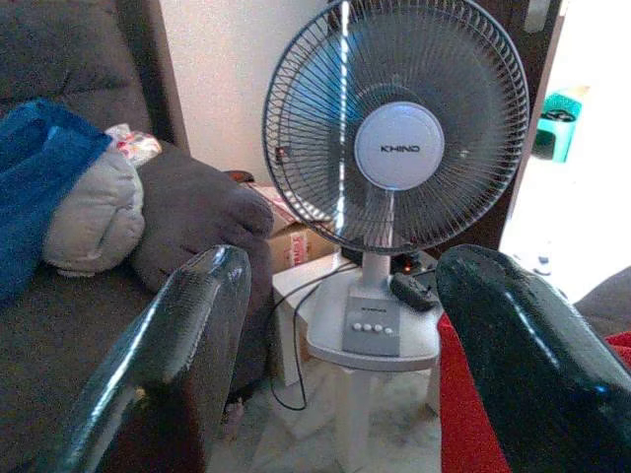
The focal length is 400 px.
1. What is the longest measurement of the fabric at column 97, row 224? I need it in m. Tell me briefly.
It's 0.235 metres long.
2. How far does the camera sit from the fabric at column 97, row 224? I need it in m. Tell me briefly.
0.712 metres.
